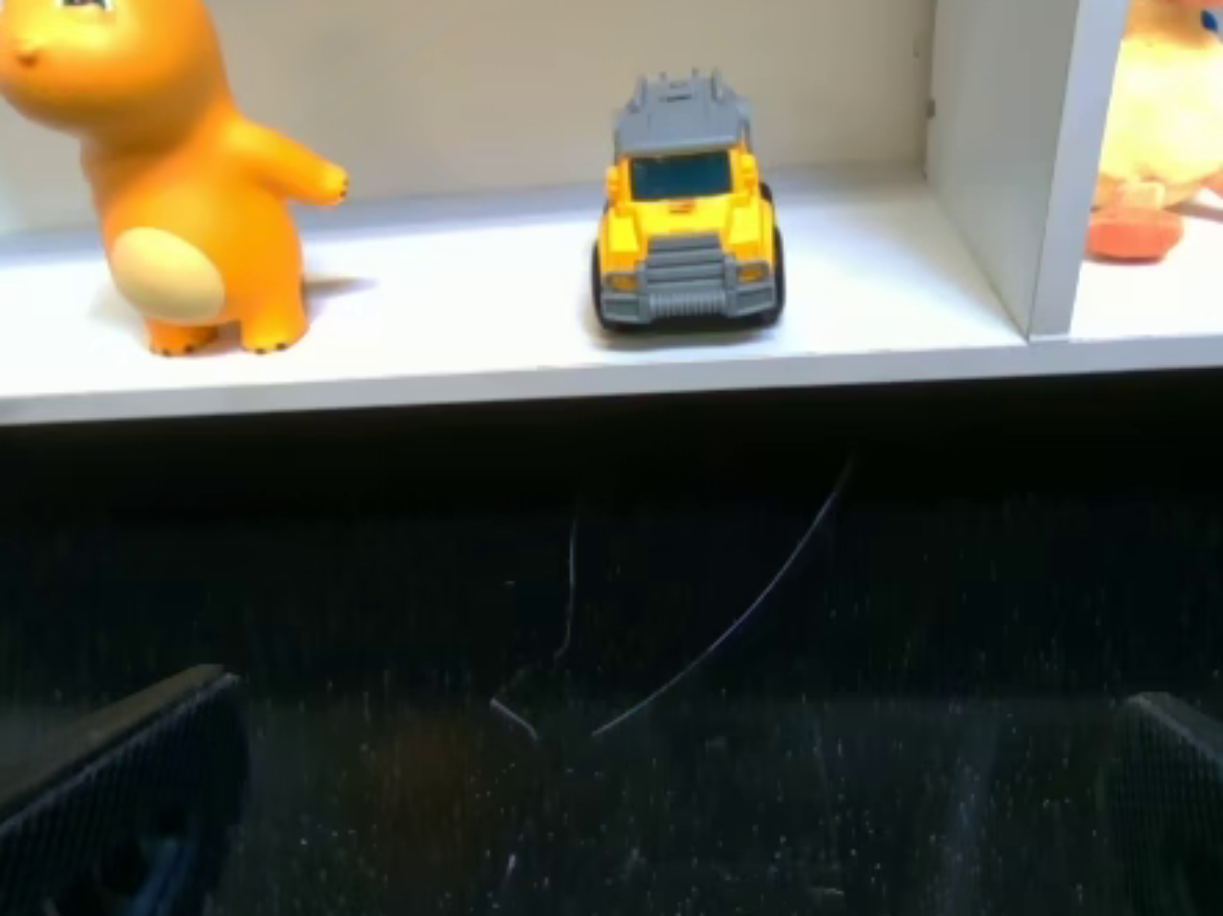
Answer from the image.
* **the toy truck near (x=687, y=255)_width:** 0.054m
